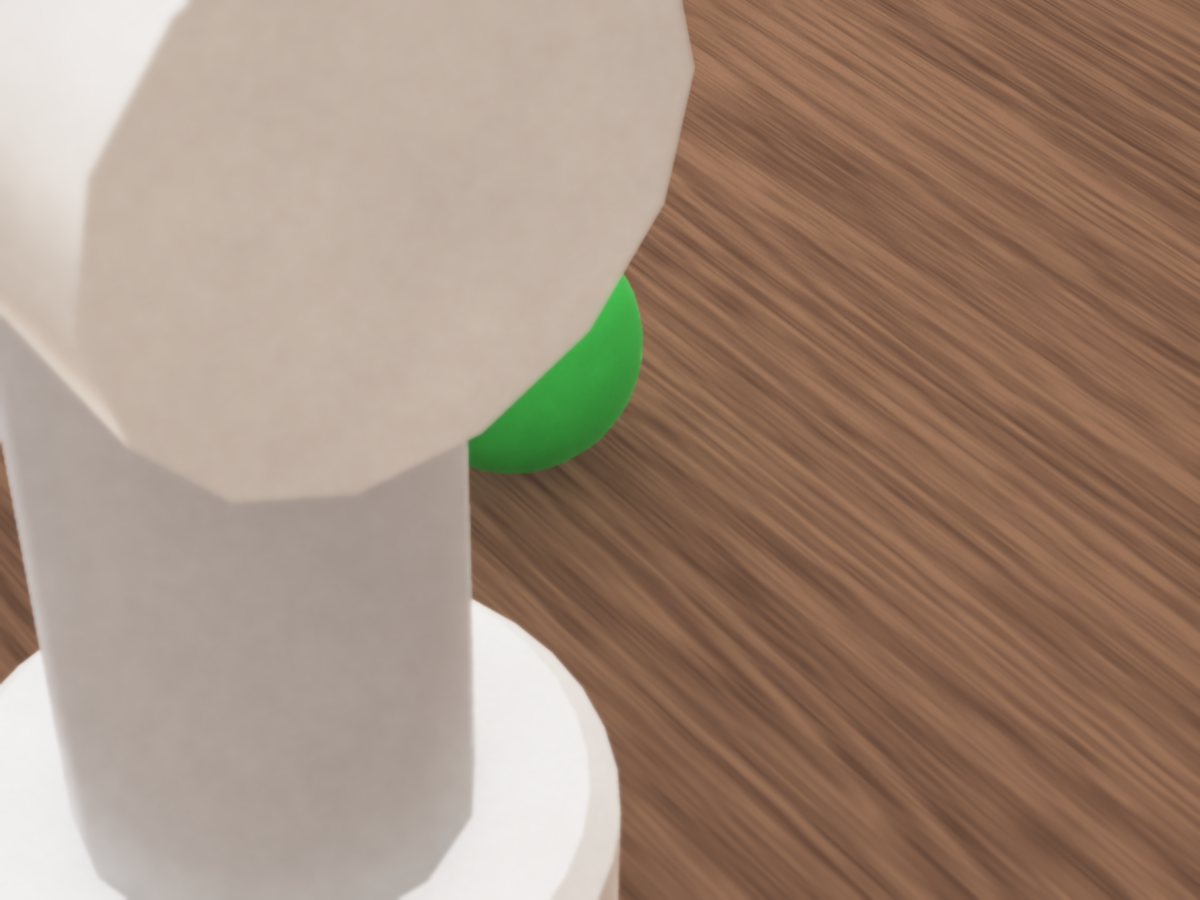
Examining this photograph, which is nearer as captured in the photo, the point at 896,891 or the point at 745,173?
the point at 896,891

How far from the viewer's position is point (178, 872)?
30.1 centimetres

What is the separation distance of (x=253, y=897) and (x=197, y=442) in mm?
88

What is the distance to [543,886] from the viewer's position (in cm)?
31.4

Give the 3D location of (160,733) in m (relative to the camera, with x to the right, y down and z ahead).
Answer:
(-0.049, 0.032, 0.285)

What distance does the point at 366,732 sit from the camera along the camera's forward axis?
290 mm

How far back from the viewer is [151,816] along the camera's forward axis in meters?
0.295

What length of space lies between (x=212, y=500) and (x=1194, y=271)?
0.259m

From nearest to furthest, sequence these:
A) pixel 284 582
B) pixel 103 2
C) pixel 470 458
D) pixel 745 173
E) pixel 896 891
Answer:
pixel 103 2 → pixel 284 582 → pixel 896 891 → pixel 470 458 → pixel 745 173

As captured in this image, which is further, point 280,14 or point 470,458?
point 470,458

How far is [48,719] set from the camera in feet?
1.095

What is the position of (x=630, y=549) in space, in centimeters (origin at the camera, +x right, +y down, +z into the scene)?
(0.5, 1.6, 41.1)

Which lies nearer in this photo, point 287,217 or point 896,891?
point 287,217

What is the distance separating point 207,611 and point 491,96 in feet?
0.231

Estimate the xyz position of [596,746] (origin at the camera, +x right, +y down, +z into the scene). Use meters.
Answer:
(0.000, 0.039, 0.334)

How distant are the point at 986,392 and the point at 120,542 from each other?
211 mm

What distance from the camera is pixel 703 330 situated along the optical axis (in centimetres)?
45.3

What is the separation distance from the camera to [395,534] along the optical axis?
27.4 cm

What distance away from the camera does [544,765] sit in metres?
0.329

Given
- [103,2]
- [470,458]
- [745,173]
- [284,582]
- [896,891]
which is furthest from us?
[745,173]

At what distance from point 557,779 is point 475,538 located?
0.297ft

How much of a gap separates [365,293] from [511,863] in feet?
0.346

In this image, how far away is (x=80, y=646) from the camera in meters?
0.283
